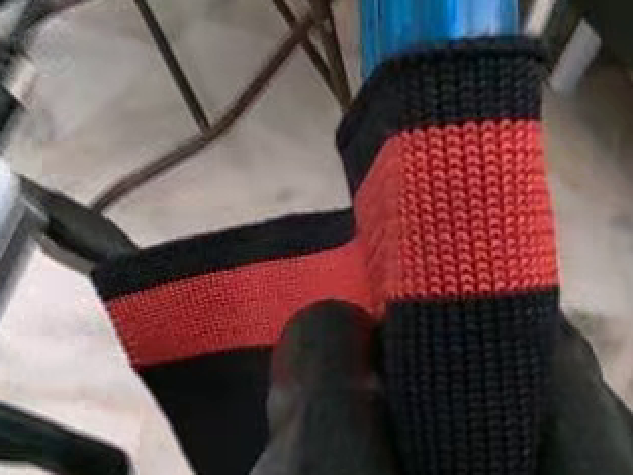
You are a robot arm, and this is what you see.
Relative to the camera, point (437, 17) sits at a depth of 3 inches.
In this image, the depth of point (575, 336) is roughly 3 inches.
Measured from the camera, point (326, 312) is 3 inches away.
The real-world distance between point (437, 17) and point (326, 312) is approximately 1 inch.
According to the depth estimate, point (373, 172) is 3 inches from the camera.
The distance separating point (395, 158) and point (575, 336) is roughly 1 inch.
